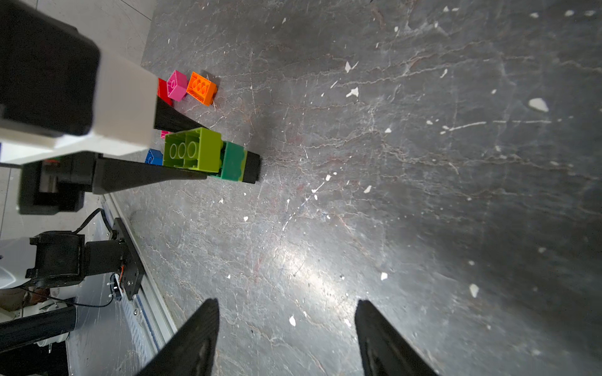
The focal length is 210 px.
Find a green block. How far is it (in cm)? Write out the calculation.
Pixel: (224, 159)
Edges: (231, 180), (235, 144)
Size in the image = √((235 − 231)² + (180 − 144)²) = 36 px
Physical size ≈ 3.3 cm
Distance = focal length × physical size / size in the image = 210 × 3.3 / 36 = 19.2 cm
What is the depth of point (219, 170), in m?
0.195
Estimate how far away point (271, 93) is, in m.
0.245
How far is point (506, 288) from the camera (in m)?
0.120
